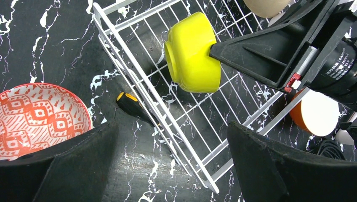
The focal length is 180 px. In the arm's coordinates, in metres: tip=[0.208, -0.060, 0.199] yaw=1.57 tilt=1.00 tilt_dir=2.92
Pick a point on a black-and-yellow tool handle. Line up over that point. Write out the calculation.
Black-and-yellow tool handle: at (130, 103)
Spot straight below the gripper: (139, 121)
Offset right in the image ≈ -0.019 m
Offset up in the image ≈ 0.030 m
Image right, in the arm's axes = (cos(yaw), sin(yaw)) = (cos(1.57), sin(1.57)) = (0.001, 1.000)
Image up, in the arm's axes = (-sin(yaw), cos(yaw)) = (-1.000, 0.001)
Move = offset right × image right + offset up × image up = -0.019 × (0.001, 1.000) + 0.030 × (-1.000, 0.001) = (-0.030, -0.019) m
Goal = tip + move = (0.208, -0.060) + (-0.030, -0.019) = (0.178, -0.079) m
Distance to move = √((-0.030)² + (-0.019)²) = 0.036 m
Lined up before the move (within 0.02 m)? 0.036 ≥ 0.02, so no
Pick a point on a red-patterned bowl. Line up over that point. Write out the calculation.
Red-patterned bowl: at (38, 119)
Spot straight below the gripper: (139, 121)
Offset right in the image ≈ -0.144 m
Offset up in the image ≈ 0.002 m
Image right, in the arm's axes = (cos(yaw), sin(yaw)) = (cos(1.57), sin(1.57)) = (0.001, 1.000)
Image up, in the arm's axes = (-sin(yaw), cos(yaw)) = (-1.000, 0.001)
Move = offset right × image right + offset up × image up = -0.144 × (0.001, 1.000) + 0.002 × (-1.000, 0.001) = (-0.002, -0.144) m
Goal = tip + move = (0.208, -0.060) + (-0.002, -0.144) = (0.206, -0.204) m
Distance to move = √((-0.002)² + (-0.144)²) = 0.144 m
Lined up before the move (within 0.02 m)? 0.144 ≥ 0.02, so no
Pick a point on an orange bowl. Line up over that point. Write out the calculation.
Orange bowl: at (316, 111)
Spot straight below the gripper: (139, 121)
Offset right in the image ≈ 0.404 m
Offset up in the image ≈ 0.022 m
Image right, in the arm's axes = (cos(yaw), sin(yaw)) = (cos(1.57), sin(1.57)) = (0.001, 1.000)
Image up, in the arm's axes = (-sin(yaw), cos(yaw)) = (-1.000, 0.001)
Move = offset right × image right + offset up × image up = 0.404 × (0.001, 1.000) + 0.022 × (-1.000, 0.001) = (-0.022, 0.404) m
Goal = tip + move = (0.208, -0.060) + (-0.022, 0.404) = (0.186, 0.344) m
Distance to move = √((-0.022)² + 0.404²) = 0.405 m
Lined up before the move (within 0.02 m)? 0.405 ≥ 0.02, so no
